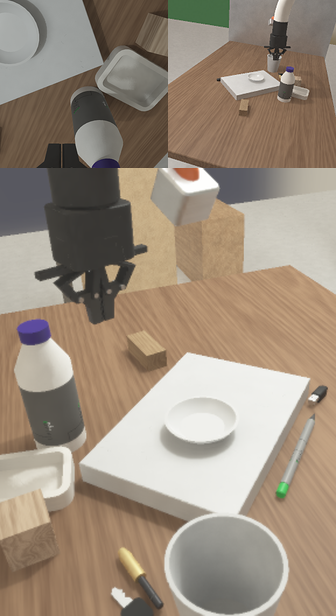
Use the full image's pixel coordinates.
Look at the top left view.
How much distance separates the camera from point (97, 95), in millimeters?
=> 283 mm
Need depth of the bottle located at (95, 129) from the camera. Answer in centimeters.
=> 21.7 cm
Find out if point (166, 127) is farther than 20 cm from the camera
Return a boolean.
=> true
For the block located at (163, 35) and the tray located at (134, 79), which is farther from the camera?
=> the tray
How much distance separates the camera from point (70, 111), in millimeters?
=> 323 mm
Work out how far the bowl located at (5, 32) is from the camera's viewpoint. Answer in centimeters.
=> 22.0 cm
